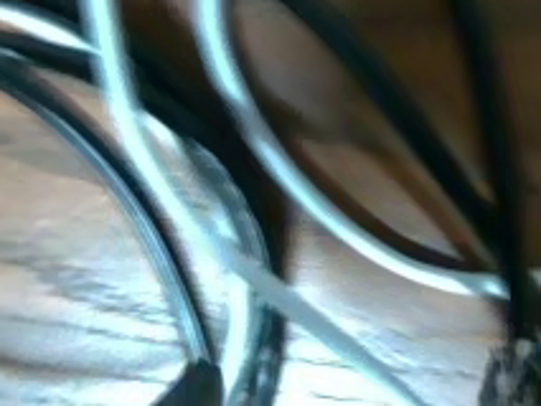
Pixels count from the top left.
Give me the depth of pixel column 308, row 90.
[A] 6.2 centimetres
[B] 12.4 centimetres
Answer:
[B]
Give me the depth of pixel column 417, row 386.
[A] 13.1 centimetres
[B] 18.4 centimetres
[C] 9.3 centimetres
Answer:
[A]
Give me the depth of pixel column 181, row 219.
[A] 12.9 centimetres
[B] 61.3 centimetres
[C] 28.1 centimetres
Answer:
[A]
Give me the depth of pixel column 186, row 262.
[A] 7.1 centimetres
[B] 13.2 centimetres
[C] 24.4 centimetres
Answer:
[B]
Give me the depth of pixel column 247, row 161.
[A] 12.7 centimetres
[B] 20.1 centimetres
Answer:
[A]
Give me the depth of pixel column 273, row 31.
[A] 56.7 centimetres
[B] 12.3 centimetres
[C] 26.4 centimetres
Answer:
[B]
